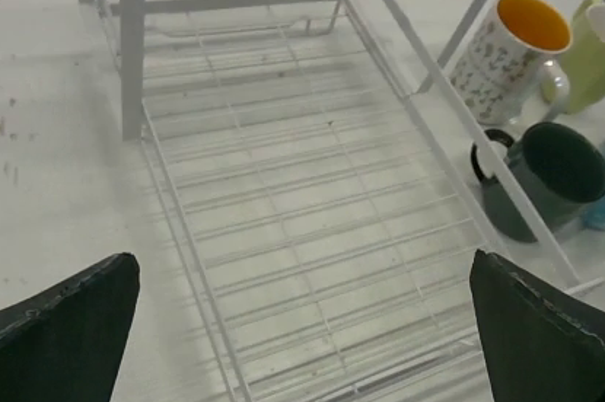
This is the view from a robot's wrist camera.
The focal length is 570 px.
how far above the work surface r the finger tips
29.8 cm
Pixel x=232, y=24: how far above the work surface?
0.0 cm
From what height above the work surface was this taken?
43.4 cm
